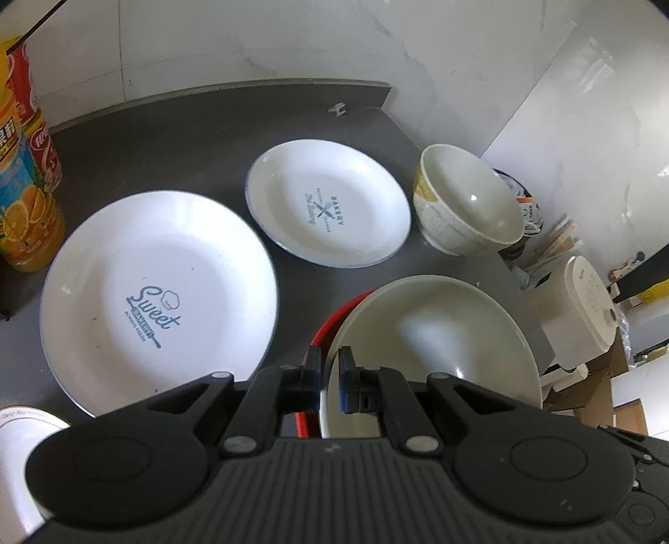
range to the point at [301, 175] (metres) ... 0.327
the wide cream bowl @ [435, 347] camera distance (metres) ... 0.205
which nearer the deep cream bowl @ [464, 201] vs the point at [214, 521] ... point at [214, 521]
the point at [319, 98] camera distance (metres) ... 0.399
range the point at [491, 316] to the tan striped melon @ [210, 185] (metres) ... Can't see any tan striped melon
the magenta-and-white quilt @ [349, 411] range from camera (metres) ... Not in the image
